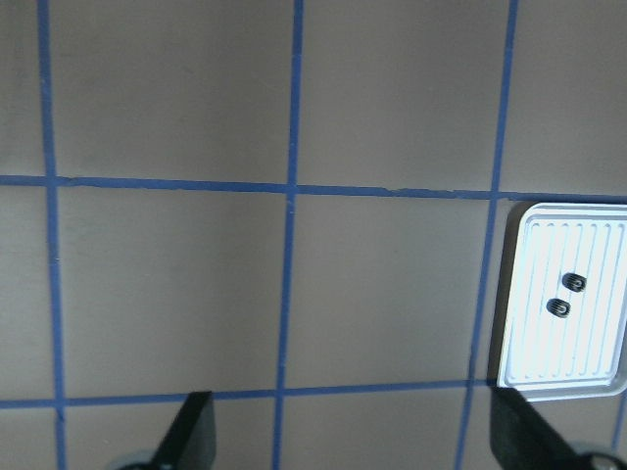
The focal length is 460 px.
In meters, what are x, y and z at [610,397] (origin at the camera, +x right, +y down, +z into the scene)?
(0.404, 0.222, 0.620)

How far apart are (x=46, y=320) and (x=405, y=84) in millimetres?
453

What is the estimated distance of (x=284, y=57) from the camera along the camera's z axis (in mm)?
464

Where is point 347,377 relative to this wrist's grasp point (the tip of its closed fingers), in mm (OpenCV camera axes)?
(26, 113, 386)

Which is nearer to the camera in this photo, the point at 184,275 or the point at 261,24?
the point at 261,24

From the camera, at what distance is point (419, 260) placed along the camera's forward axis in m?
0.533

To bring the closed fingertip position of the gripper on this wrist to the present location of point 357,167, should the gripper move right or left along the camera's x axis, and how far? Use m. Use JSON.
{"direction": "right", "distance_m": 0.034}

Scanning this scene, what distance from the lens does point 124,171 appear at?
1.506ft

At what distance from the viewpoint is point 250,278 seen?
503 mm

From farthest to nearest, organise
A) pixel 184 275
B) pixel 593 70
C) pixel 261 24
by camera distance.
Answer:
1. pixel 593 70
2. pixel 184 275
3. pixel 261 24

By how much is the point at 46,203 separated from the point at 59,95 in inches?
4.17

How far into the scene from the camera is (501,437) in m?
0.136

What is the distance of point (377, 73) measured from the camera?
0.483 meters

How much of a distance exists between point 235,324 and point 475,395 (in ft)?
1.051

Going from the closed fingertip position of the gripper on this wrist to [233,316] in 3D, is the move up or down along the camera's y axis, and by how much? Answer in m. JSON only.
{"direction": "down", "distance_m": 0.033}

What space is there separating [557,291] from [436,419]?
0.223 metres

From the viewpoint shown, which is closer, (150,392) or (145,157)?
(145,157)

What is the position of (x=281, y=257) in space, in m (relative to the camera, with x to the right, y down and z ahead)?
(-0.037, 0.024, 0.504)

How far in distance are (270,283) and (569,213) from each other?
1.215 feet

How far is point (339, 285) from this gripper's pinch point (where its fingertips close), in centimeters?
36.2

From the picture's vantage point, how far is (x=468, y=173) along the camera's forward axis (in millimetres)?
522

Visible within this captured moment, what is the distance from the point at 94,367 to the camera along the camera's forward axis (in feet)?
1.616

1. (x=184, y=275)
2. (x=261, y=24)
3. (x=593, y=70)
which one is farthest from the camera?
(x=593, y=70)

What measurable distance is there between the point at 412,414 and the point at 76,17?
1.875ft

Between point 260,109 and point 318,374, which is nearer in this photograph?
point 260,109

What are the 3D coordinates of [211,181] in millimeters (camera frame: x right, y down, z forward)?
(-109, -56, 475)

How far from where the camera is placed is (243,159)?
47.6 cm
